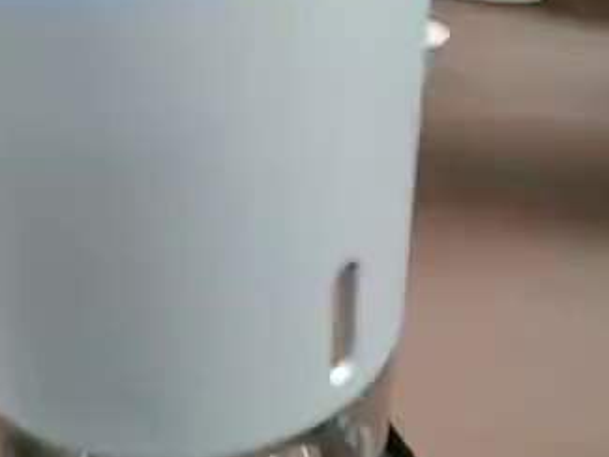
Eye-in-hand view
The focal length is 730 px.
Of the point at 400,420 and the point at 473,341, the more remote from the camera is the point at 473,341.
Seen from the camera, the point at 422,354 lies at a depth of 309 mm.
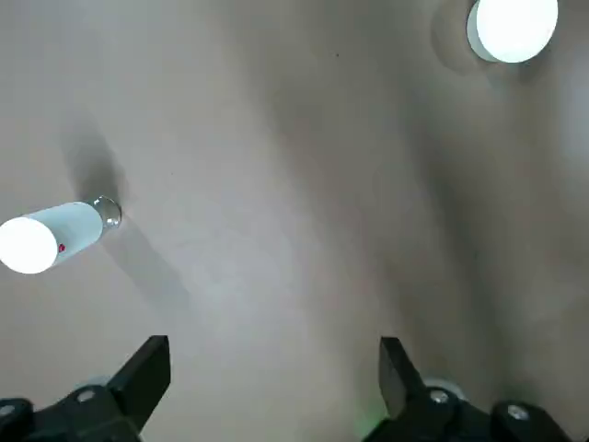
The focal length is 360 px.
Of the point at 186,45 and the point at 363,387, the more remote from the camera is the point at 363,387.
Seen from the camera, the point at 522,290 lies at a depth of 635 mm.
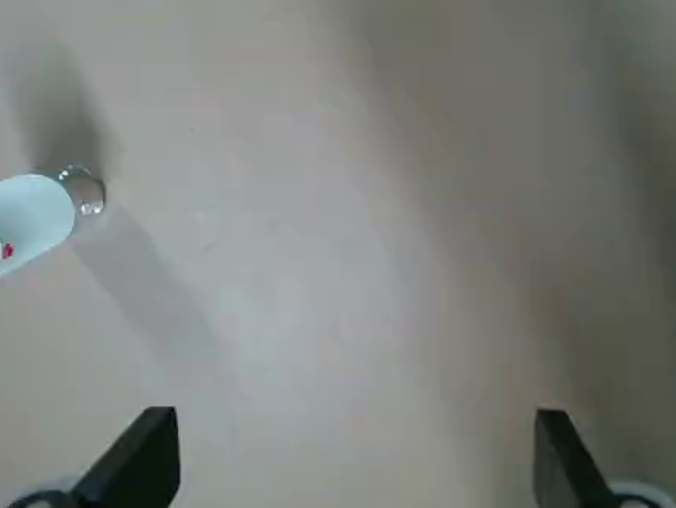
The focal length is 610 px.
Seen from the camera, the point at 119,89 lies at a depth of 533 mm.
